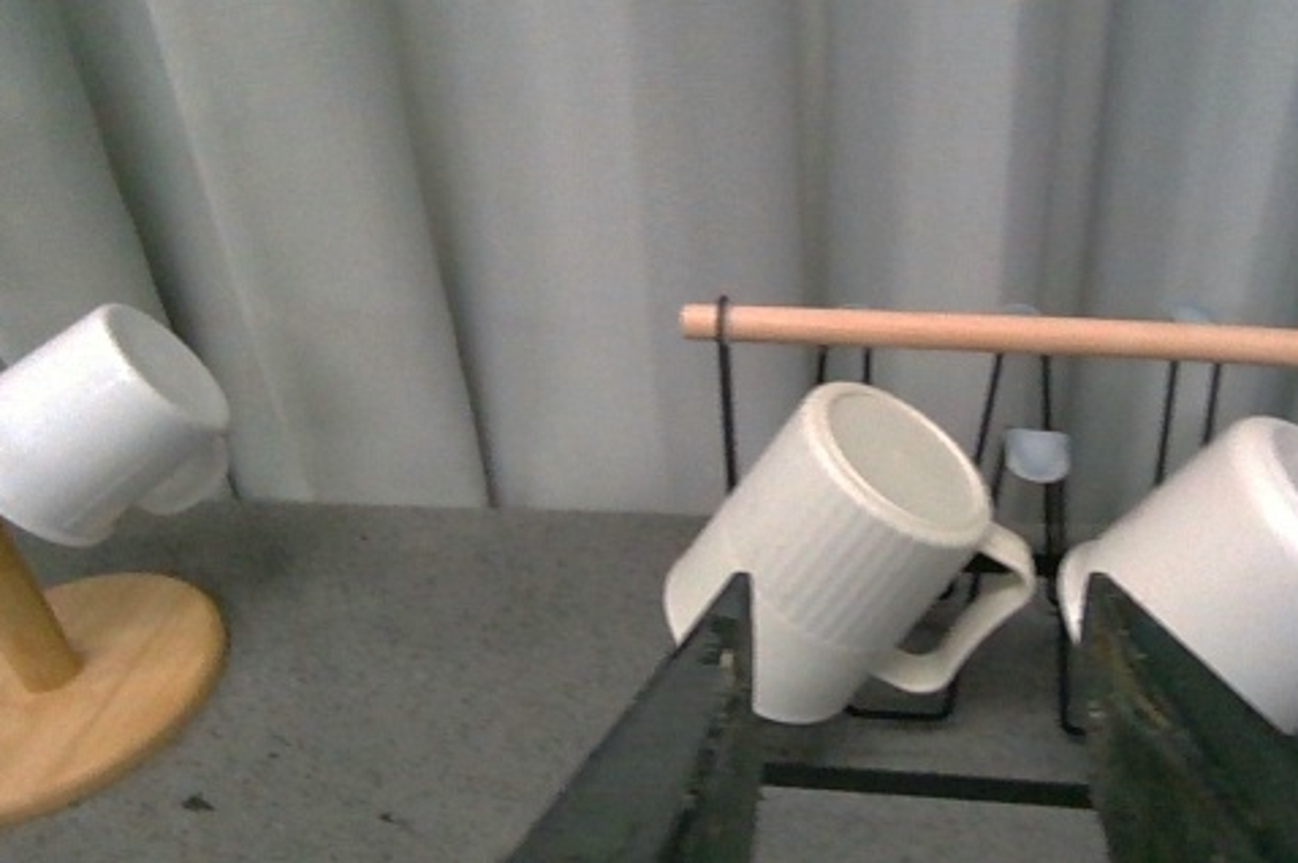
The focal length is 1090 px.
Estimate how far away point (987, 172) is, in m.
0.464
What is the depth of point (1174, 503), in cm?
35.1
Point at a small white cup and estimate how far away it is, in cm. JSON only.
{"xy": [96, 427], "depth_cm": 39.1}
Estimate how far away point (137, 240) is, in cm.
51.8
